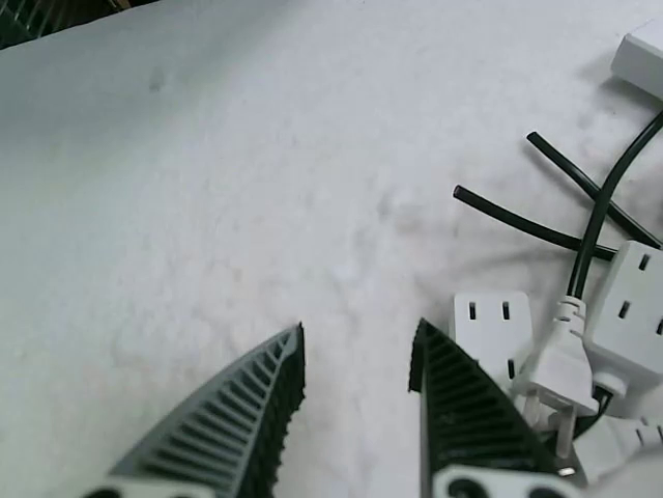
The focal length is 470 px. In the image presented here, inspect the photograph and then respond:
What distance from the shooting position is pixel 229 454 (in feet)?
0.271

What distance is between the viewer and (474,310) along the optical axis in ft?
0.546

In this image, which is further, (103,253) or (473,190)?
(103,253)

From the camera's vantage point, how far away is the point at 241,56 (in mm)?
276

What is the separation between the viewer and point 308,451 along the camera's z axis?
168 mm

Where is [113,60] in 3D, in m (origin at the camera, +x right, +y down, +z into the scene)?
(-0.135, -0.119, 0.309)

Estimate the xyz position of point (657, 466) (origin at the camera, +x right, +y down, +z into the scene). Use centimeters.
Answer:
(10.4, 6.9, 14.5)

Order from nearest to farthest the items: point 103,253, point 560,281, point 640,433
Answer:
point 640,433
point 560,281
point 103,253

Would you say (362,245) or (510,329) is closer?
(510,329)

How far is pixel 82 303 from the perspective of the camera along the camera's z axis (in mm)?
221

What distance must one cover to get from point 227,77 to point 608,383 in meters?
0.235

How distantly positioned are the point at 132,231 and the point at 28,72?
0.190m

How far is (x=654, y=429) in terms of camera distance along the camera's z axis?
14.8 cm

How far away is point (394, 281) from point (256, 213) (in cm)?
7.4

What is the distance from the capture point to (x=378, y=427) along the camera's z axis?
16.6 cm

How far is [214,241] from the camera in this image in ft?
0.720

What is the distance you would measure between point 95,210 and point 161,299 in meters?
0.072

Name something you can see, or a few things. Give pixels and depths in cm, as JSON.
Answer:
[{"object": "white plug", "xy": [558, 371], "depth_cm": 13.8}, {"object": "socket", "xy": [491, 321], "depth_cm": 16.2}]
